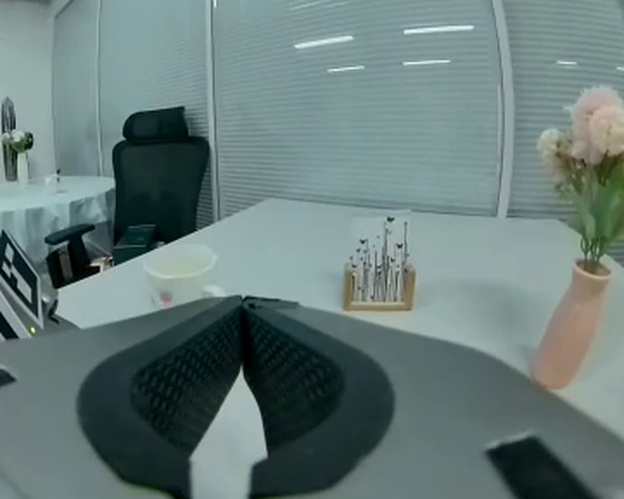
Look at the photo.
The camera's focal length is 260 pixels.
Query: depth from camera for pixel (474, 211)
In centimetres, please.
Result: 82.5
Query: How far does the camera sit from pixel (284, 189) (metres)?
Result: 1.009
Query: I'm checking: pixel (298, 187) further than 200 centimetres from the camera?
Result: No.
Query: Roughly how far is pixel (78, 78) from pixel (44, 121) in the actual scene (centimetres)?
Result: 86.2
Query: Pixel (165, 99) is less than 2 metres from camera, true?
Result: Yes.
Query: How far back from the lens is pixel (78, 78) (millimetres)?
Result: 1205
